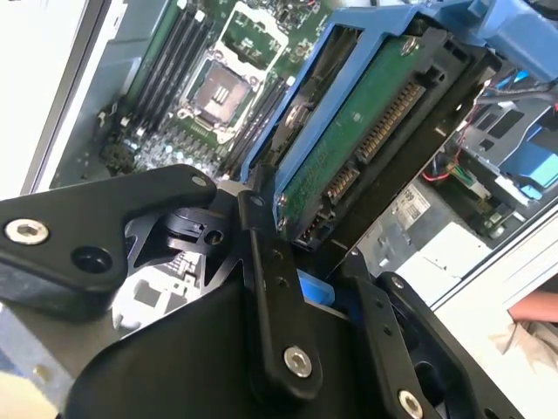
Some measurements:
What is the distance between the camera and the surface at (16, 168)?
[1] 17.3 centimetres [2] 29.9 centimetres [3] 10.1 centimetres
[2]
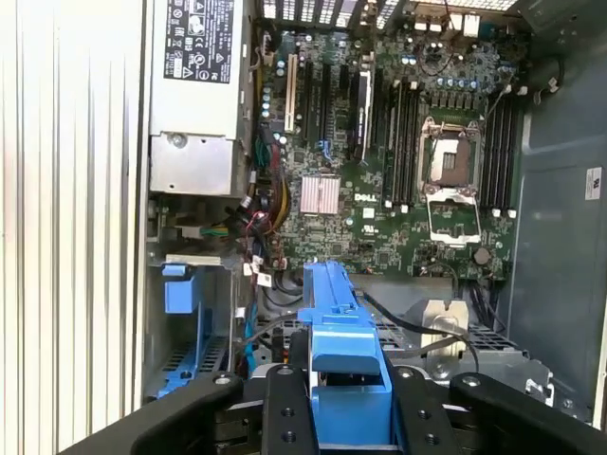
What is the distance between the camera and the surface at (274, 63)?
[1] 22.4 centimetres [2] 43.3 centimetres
[2]
